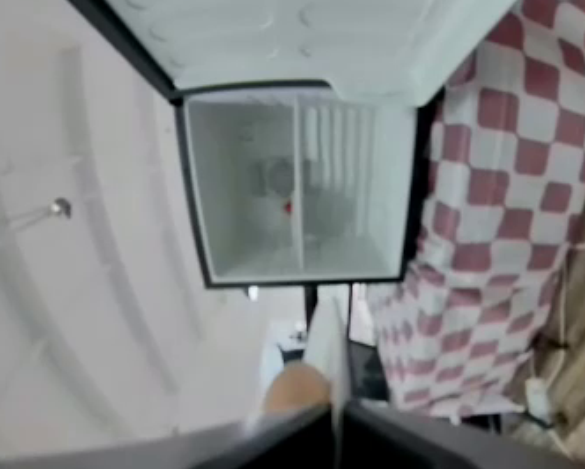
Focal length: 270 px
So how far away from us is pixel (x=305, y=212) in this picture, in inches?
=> It's about 28.3 in away.
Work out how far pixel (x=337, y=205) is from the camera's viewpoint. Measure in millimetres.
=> Estimated at 704 mm.
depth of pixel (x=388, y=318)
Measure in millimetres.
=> 747 mm, roughly.
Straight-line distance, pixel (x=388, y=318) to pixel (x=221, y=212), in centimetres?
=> About 56.3 cm, straight-line.
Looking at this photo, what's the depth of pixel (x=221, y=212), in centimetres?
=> It's about 59.9 cm away.
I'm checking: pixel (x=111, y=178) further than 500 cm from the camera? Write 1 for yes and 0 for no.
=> 0
